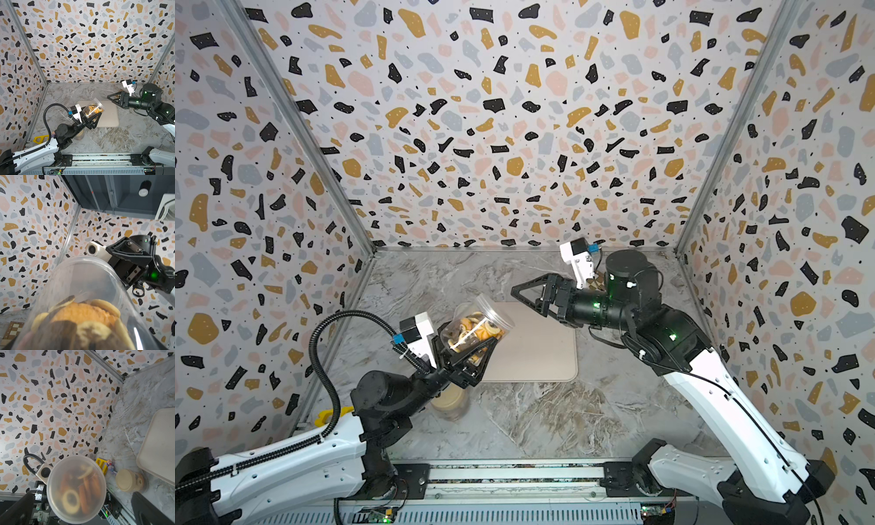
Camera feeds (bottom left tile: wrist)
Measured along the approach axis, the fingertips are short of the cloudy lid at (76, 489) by 36mm.
